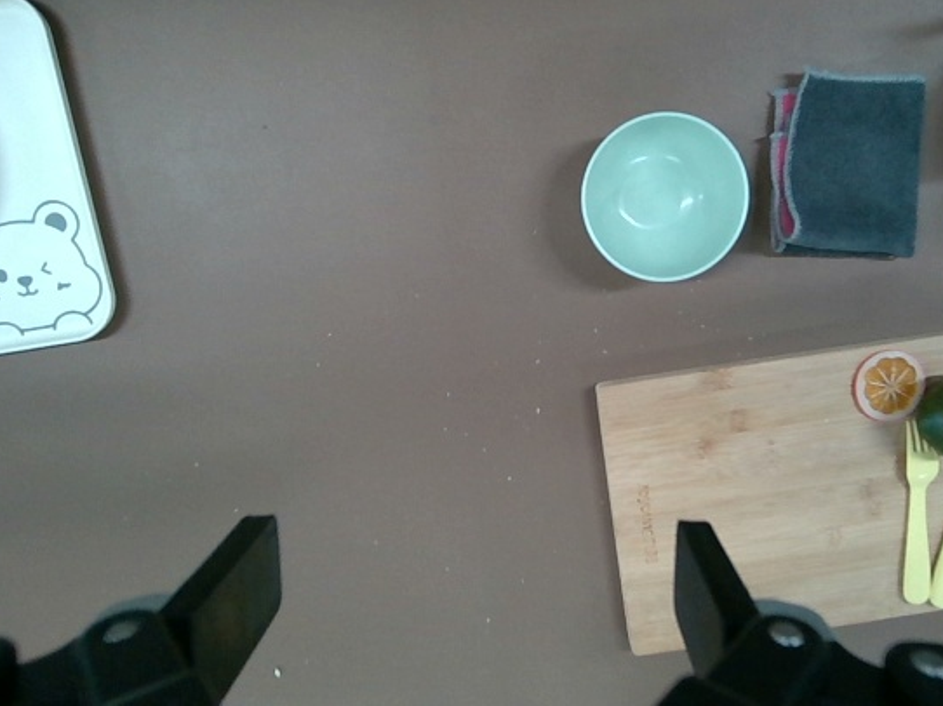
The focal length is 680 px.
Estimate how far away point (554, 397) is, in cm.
55.1
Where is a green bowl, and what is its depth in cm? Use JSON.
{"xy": [663, 195], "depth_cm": 51.7}
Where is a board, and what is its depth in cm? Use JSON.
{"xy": [785, 480], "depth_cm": 54.8}
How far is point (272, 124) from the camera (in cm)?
52.1
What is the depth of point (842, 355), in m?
0.54
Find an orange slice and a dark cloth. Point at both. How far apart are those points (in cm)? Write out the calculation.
Orange slice: pixel (888, 383), depth ≈ 53.5 cm
Dark cloth: pixel (853, 160), depth ≈ 51.2 cm
Offset across the image ≈ 17.8 cm
Depth offset = 53.5 − 51.2 = 2.3 cm
Total distance = √(offset across the image² + depth offset²) = √(17.8² + 2.3²) = 17.9 cm
